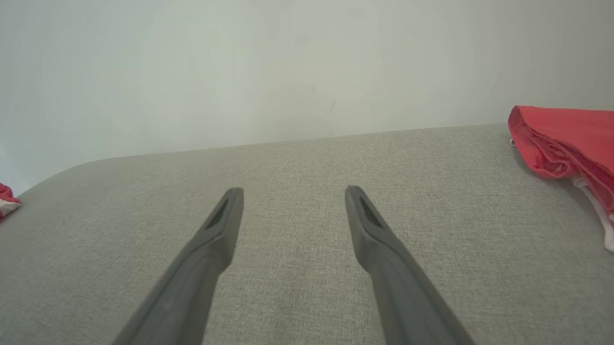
**Question:** I need the depth offset of the pale wall located at (282, 58) relative to the point at (583, 202), please. No need to be exact.
**Answer:** 0.31 meters

**Question:** Identify whichever of the point at (157, 167) and the point at (585, 297) lies farther from the camera.
**Answer:** the point at (157, 167)

**Question:** How far does the pale wall located at (282, 58) sit from the point at (272, 283)? No need to be exact.
**Answer:** 0.42 meters

**Question:** In the actual world, the point at (492, 278) is how far from the point at (193, 182)? No need to be exact.
**Answer:** 0.29 meters

**Question:** Give the depth of the point at (492, 278) relative to the camera. No need to be exact.
**Answer:** 0.14 meters

**Question:** Of the two, the point at (193, 182) and the point at (243, 240), which one is farther back?
**Answer:** the point at (193, 182)

**Question:** Say how far the point at (585, 297) is from the point at (157, 167). No need to be exact.
**Answer:** 0.44 meters

**Question:** How far away does the point at (272, 283) sit from the point where this was shot? No need to be exact.
**Answer:** 0.16 meters

